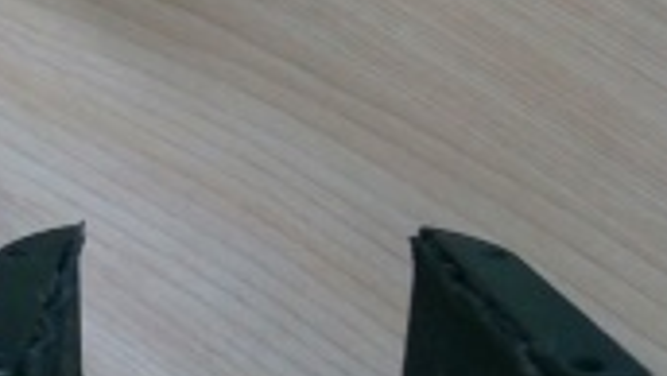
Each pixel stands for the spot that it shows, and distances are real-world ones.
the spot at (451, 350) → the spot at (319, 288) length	10.6 centimetres
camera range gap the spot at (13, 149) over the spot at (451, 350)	10.6 centimetres
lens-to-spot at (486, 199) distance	21.7 centimetres
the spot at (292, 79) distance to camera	22.4 centimetres
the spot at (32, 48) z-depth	21.2 centimetres
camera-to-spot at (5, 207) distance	18.7 centimetres
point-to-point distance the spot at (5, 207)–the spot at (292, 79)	8.1 centimetres
